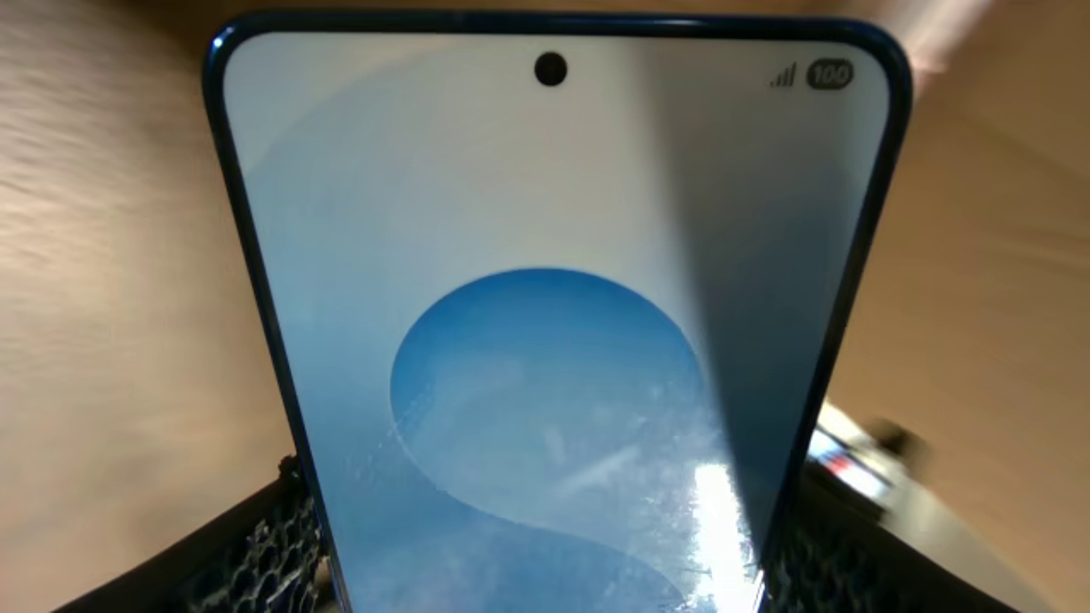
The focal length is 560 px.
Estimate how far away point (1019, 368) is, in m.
0.69
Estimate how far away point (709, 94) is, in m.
0.06
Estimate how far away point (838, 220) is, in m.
0.07
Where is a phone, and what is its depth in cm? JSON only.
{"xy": [557, 196], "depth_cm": 6.8}
